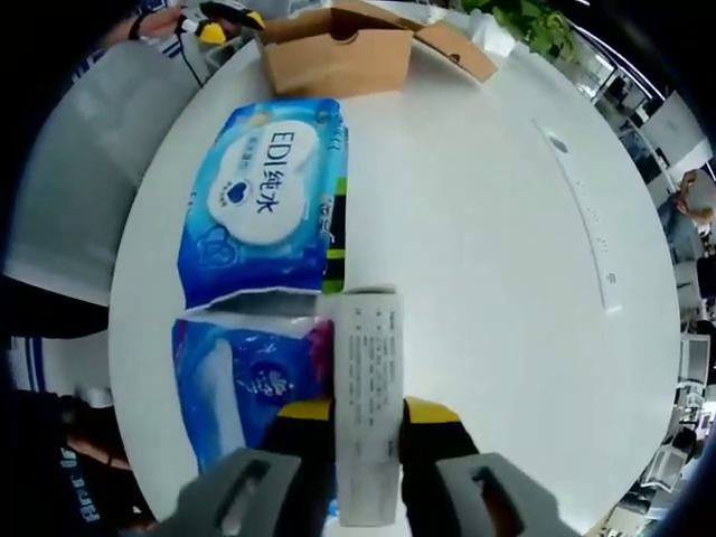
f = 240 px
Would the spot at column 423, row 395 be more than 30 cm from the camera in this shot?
No.
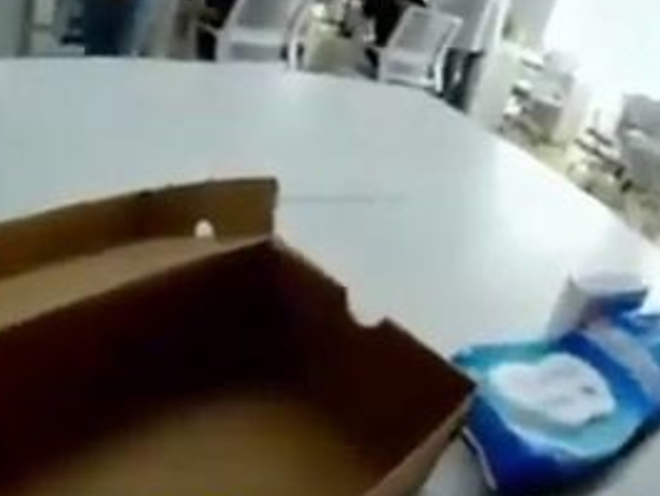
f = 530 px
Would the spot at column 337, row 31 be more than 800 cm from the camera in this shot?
No.
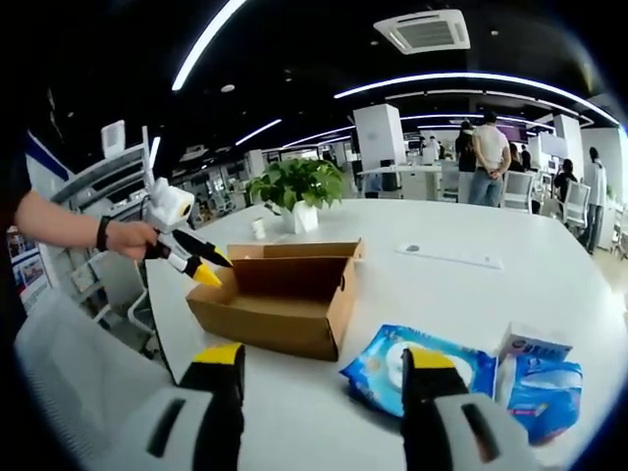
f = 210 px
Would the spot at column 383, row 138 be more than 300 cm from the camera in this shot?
Yes.
